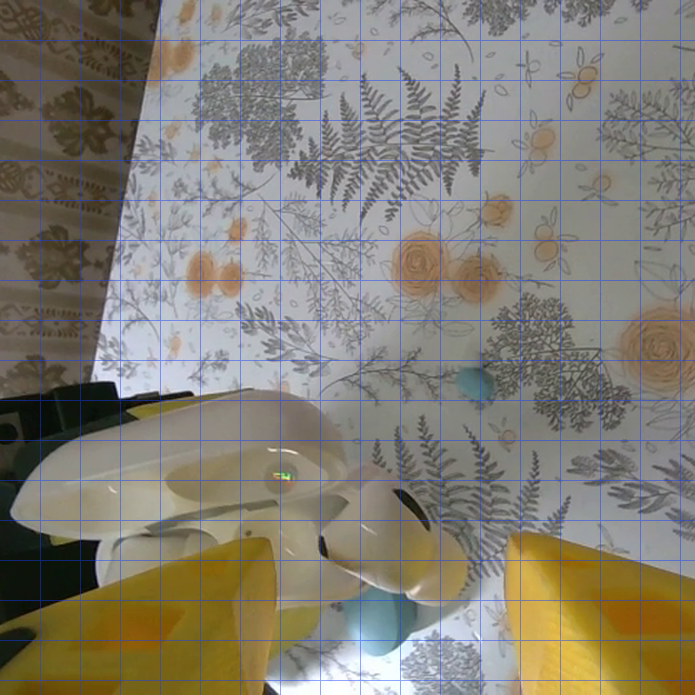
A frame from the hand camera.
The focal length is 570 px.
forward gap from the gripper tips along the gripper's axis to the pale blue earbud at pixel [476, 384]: 20.3 cm
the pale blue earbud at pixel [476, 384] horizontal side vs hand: right
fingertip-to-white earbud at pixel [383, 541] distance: 0.7 cm
